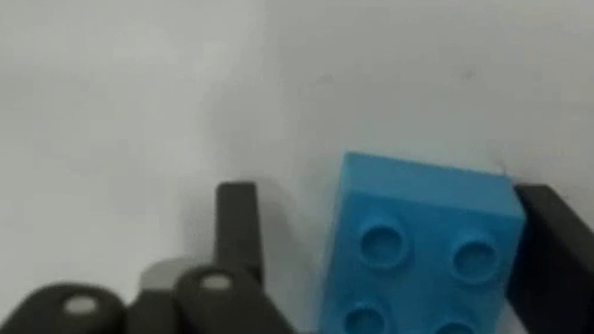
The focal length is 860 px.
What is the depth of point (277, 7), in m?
0.16
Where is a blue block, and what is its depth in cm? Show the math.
Position in the image: (428, 217)
Opposite edges: (326, 281), (501, 308)
Size in the image = √((501 - 326)² + (308 - 281)²) = 177 px
True size ≈ 3.1 cm
Depth = focal length × true size / size in the image = 860 × 3.1 / 177 = 15.1 cm
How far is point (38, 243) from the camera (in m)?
0.19
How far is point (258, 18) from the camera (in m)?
0.16
